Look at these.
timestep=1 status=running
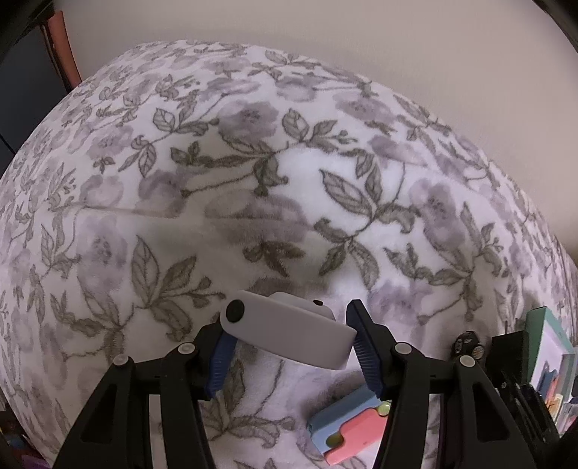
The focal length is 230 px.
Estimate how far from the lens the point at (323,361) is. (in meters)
Roughly 0.077 meters
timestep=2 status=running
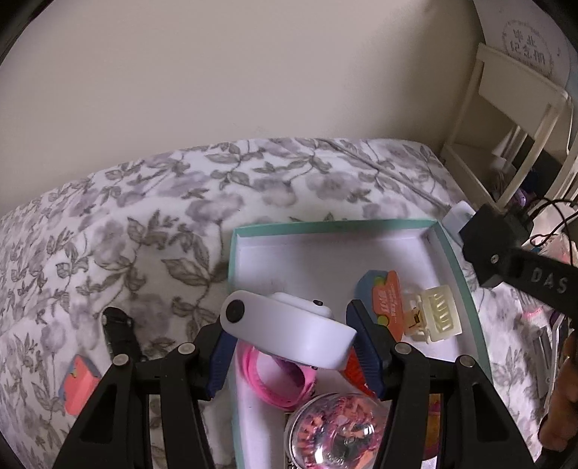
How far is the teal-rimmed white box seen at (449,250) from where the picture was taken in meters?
Roughly 0.209 meters
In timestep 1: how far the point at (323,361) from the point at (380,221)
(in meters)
Roughly 0.127 meters
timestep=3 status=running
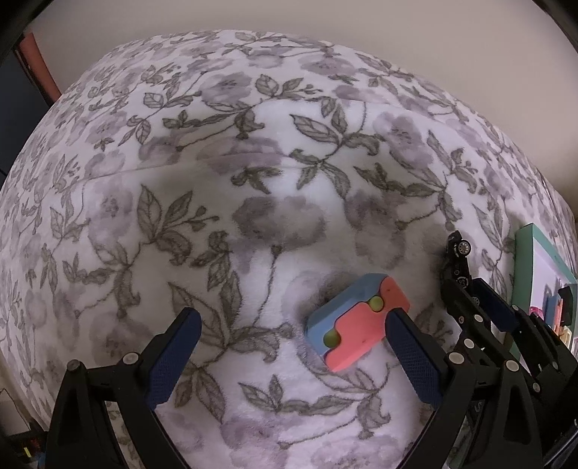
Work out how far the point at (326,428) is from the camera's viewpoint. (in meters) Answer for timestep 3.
Roughly 0.121 meters
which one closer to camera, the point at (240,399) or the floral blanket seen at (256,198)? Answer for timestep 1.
The point at (240,399)
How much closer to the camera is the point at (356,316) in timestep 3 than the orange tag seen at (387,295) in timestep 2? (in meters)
0.049 meters
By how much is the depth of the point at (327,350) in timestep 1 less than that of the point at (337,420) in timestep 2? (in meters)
0.030 meters
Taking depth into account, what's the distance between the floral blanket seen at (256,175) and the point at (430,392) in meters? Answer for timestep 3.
Roughly 0.171 meters
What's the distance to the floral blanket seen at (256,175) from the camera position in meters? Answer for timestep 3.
Roughly 0.171 meters
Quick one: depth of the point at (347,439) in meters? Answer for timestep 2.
Roughly 0.099 meters
